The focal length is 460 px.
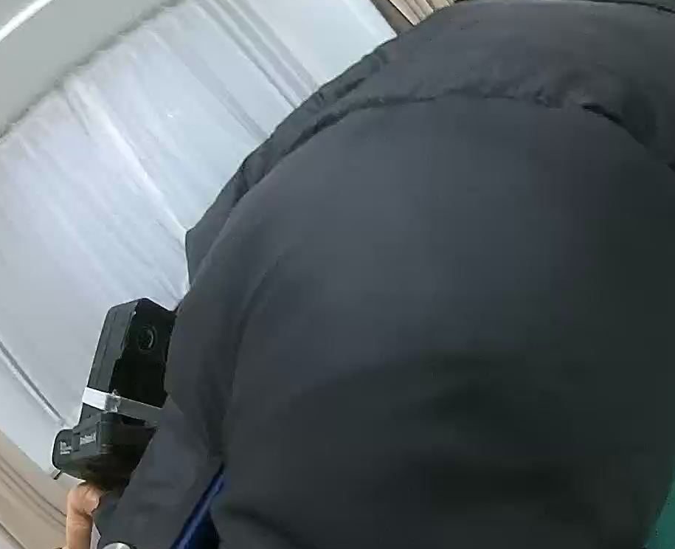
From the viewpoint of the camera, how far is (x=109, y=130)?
7.596ft

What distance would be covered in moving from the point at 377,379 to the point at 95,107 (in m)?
2.826

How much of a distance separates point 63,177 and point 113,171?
1.028 ft

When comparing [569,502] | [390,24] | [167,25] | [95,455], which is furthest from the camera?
[167,25]

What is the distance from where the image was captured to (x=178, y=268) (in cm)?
249.4

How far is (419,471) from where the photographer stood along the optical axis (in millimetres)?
55

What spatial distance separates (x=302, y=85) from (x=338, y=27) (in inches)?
20.87

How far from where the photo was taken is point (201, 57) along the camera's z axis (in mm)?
2412

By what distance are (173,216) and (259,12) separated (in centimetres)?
135.5

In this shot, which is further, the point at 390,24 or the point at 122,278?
the point at 122,278

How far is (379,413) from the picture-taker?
58 mm

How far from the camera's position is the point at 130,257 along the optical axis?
240.9cm

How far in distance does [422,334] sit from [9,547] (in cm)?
213.2

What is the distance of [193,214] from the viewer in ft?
8.158

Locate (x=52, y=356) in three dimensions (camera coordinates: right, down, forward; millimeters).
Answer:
(-1708, 415, 2298)

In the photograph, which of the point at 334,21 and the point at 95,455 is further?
the point at 334,21

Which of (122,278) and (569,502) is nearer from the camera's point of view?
(569,502)

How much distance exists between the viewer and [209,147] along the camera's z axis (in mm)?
2475

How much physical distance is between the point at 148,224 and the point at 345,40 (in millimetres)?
1444

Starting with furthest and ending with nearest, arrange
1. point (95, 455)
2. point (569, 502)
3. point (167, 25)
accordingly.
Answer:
point (167, 25) > point (95, 455) > point (569, 502)

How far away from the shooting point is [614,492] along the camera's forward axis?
0.054 metres

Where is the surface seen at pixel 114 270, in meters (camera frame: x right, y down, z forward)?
(-1.272, -0.058, 2.391)

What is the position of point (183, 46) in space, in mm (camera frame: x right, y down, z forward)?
(-929, -1379, 2379)
